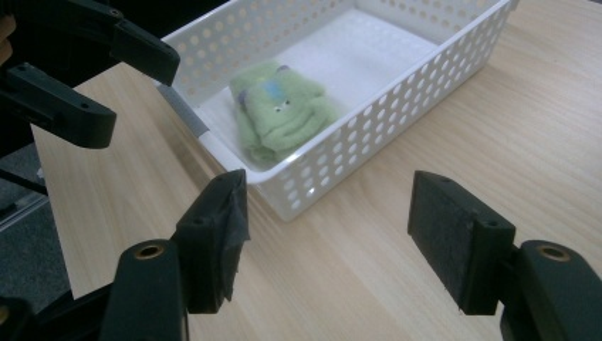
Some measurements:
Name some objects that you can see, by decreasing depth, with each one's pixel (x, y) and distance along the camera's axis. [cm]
- white plastic basket: [385, 64]; 34.3 cm
- green cloth: [280, 110]; 27.5 cm

